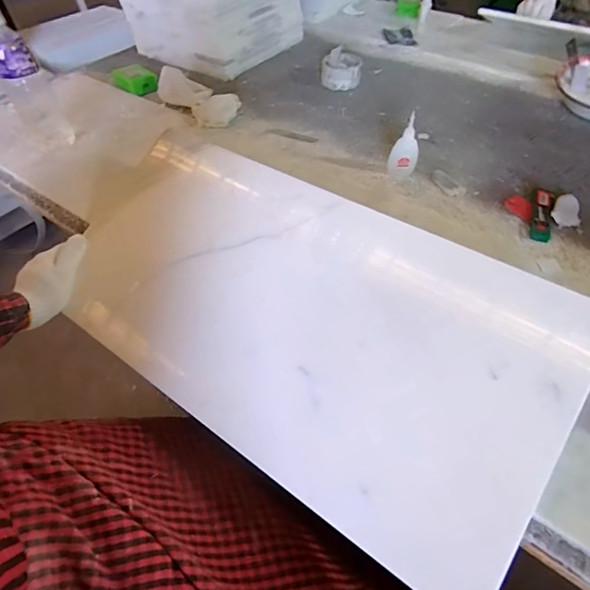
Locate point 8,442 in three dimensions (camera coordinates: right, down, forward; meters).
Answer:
(-0.261, 0.135, 0.350)

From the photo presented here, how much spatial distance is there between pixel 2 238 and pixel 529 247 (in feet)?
6.214

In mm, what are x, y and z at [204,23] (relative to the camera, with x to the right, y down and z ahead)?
(-186, -563, 795)

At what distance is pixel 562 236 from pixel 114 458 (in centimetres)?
63.5

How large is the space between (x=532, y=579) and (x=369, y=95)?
38.76 inches

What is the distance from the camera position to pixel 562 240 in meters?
0.534

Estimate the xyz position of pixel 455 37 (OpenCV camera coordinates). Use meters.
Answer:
(0.410, -0.656, 0.979)

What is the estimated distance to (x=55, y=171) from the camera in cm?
65.4

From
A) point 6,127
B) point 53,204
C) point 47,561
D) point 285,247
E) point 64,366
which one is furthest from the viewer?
point 64,366

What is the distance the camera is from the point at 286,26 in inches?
36.74

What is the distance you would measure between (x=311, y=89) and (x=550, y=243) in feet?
1.865

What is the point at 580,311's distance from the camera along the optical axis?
35.3cm

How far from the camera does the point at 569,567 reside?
1.045 feet

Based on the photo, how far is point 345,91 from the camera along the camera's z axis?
0.813 metres

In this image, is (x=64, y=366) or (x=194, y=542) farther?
(x=64, y=366)

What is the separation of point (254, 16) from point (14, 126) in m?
0.550

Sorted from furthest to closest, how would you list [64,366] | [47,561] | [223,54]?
1. [64,366]
2. [223,54]
3. [47,561]

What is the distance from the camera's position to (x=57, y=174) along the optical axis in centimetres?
64.6

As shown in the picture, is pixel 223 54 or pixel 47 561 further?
pixel 223 54

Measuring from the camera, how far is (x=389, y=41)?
0.950 metres

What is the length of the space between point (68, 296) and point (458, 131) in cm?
71.0

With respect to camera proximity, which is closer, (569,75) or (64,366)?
(569,75)

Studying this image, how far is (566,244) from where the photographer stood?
529 millimetres
